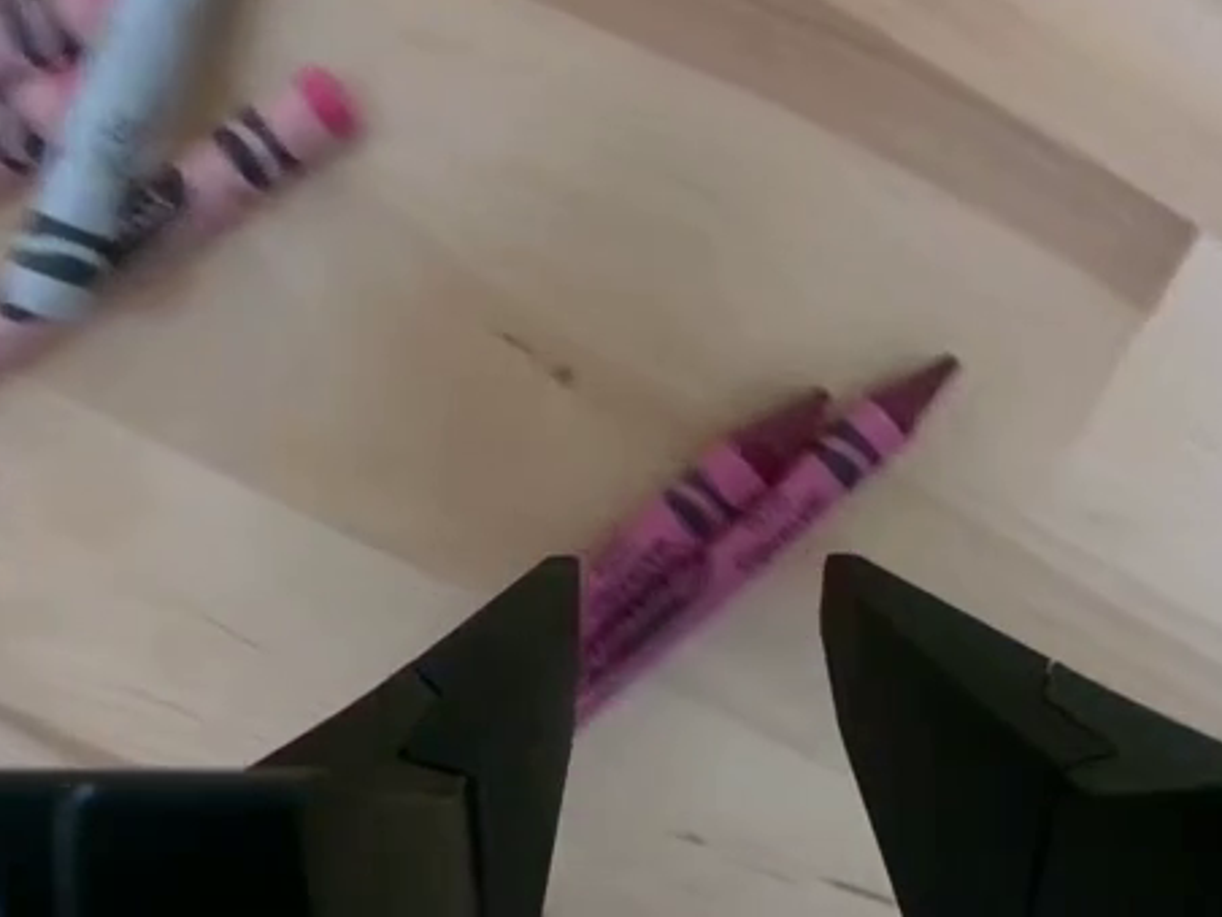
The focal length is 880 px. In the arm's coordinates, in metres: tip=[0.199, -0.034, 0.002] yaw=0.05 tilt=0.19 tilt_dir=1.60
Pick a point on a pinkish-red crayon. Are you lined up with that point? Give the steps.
Pinkish-red crayon: at (682, 520)
Going straight down, the gripper lands at: (703, 561)
Error right in the picture ≈ -0.003 m
Error up in the picture ≈ 0.005 m
Picture right, in the arm's axes = (cos(yaw), sin(yaw)) = (cos(0.05), sin(0.05)) = (0.999, 0.050)
Picture up, in the arm's axes = (-sin(yaw), cos(yaw)) = (-0.050, 0.999)
Move = error right · picture right + error up · picture up = -0.003 · (0.999, 0.050) + 0.005 · (-0.050, 0.999) = (-0.003, 0.005) m
Goal = tip + move = (0.199, -0.034) + (-0.003, 0.005) = (0.196, -0.029) m
Length of the move = √((-0.003)² + 0.005²) = 0.006 m
Lined up (within 0.02 m)? 0.006 < 0.02, so yes
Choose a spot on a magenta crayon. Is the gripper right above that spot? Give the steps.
Magenta crayon: at (869, 431)
Going straight down, the gripper lands at: (703, 561)
Error right in the picture ≈ 0.021 m
Error up in the picture ≈ 0.017 m
Picture right, in the arm's axes = (cos(yaw), sin(yaw)) = (cos(0.05), sin(0.05)) = (0.999, 0.050)
Picture up, in the arm's axes = (-sin(yaw), cos(yaw)) = (-0.050, 0.999)
Move = error right · picture right + error up · picture up = 0.021 · (0.999, 0.050) + 0.017 · (-0.050, 0.999) = (0.020, 0.018) m
Goal = tip + move = (0.199, -0.034) + (0.020, 0.018) = (0.219, -0.016) m
Length of the move = √(0.020² + 0.018²) = 0.027 m
Lined up (within 0.02 m)? 0.027 ≥ 0.02, so no
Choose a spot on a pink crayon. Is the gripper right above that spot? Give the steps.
Pink crayon: at (12, 36)
Going straight down, the gripper lands at: (703, 561)
Error right in the picture ≈ -0.083 m
Error up in the picture ≈ 0.065 m
Picture right, in the arm's axes = (cos(yaw), sin(yaw)) = (cos(0.05), sin(0.05)) = (0.999, 0.050)
Picture up, in the arm's axes = (-sin(yaw), cos(yaw)) = (-0.050, 0.999)
Move = error right · picture right + error up · picture up = -0.083 · (0.999, 0.050) + 0.065 · (-0.050, 0.999) = (-0.086, 0.061) m
Goal = tip + move = (0.199, -0.034) + (-0.086, 0.061) = (0.113, 0.027) m
Length of the move = √((-0.086)² + 0.061²) = 0.105 m
Lined up (within 0.02 m)? 0.105 ≥ 0.02, so no
